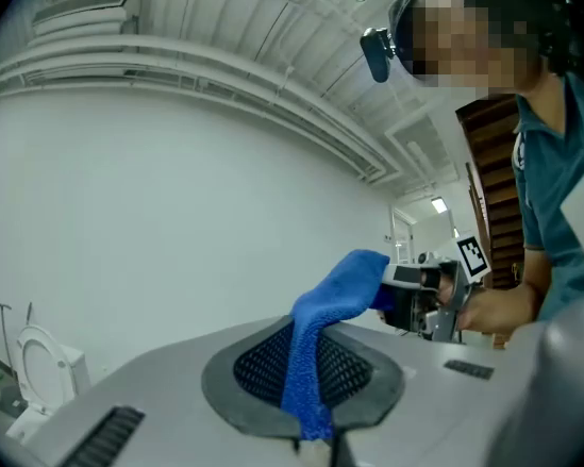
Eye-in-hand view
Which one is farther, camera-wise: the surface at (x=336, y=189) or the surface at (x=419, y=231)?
surface at (x=419, y=231)

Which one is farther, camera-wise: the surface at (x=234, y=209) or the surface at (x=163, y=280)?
surface at (x=234, y=209)

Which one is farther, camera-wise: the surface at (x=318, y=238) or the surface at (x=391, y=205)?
surface at (x=391, y=205)

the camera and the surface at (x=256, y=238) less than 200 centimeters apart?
Yes.

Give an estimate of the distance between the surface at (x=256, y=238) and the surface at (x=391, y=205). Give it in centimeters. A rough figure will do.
197

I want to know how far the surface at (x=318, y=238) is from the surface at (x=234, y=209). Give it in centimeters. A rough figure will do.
72

